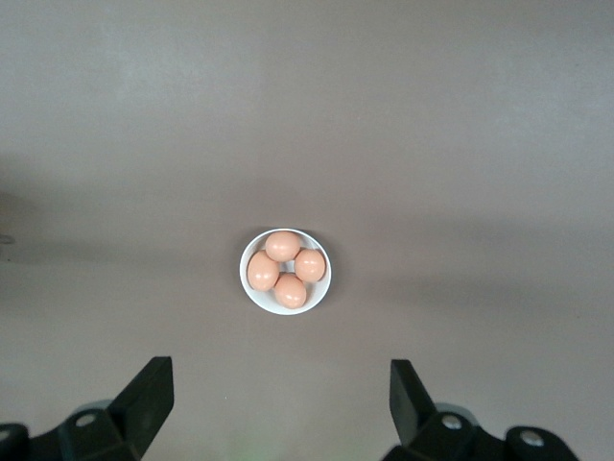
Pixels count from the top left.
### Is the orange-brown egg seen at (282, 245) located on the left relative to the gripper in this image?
yes

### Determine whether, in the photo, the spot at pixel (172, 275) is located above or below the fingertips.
above

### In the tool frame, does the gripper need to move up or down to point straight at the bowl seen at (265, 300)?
down

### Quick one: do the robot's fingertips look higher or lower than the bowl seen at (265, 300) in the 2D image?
lower

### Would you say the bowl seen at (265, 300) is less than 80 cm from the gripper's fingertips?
yes

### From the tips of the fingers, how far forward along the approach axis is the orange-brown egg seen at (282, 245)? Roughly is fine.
31 cm

